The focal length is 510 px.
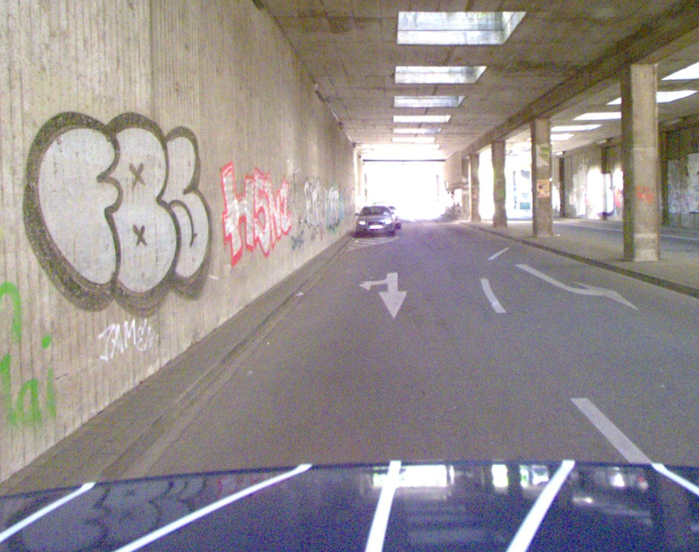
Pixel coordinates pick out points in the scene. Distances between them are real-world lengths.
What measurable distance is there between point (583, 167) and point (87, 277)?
117ft

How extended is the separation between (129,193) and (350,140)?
77.0 feet

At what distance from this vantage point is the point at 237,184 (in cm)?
718

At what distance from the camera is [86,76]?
365 centimetres

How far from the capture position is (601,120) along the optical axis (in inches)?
816

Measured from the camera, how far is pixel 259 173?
27.3 feet

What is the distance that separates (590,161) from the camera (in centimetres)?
3216

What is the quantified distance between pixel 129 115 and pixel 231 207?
106 inches

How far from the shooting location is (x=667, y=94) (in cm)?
1498

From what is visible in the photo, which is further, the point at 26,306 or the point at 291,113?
the point at 291,113

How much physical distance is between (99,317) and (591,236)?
1953 cm

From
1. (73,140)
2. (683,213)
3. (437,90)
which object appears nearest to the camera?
(73,140)

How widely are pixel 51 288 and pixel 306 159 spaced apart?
32.6 ft

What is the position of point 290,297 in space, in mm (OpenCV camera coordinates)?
(-965, 325, 9031)

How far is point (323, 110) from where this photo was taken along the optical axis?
15960 mm

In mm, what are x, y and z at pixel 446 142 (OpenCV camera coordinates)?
(5723, -7786, 28708)

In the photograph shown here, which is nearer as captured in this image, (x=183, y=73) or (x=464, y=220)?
(x=183, y=73)

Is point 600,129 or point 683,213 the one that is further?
point 600,129

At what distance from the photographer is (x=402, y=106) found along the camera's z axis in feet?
58.4

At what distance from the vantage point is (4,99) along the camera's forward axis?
293 cm

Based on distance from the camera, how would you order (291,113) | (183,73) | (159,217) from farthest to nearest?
(291,113) → (183,73) → (159,217)

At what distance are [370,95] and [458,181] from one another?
2270cm

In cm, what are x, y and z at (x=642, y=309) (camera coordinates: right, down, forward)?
(419, 47, 706)
